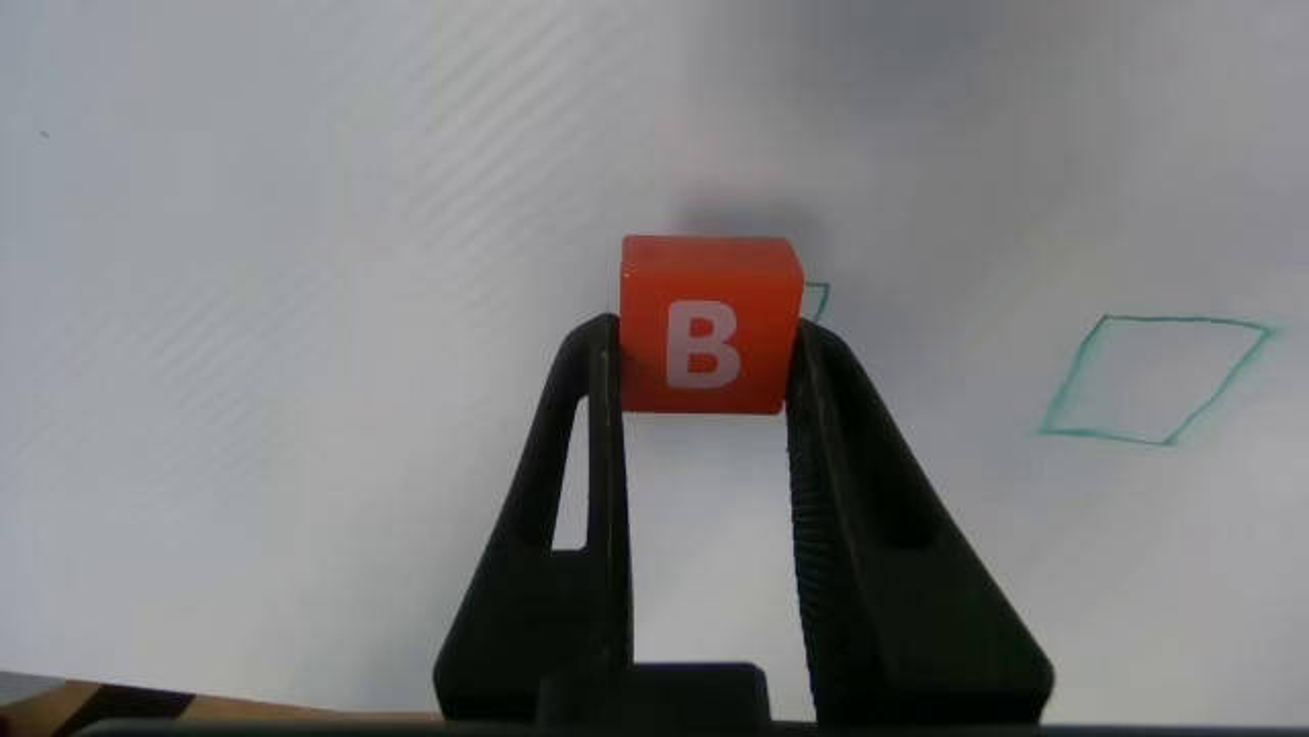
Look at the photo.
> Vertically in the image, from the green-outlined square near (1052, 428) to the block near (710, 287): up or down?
up
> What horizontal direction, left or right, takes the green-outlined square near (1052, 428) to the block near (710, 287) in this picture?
left
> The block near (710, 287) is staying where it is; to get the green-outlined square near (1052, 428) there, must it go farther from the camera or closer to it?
closer
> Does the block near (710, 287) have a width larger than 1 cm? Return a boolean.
true
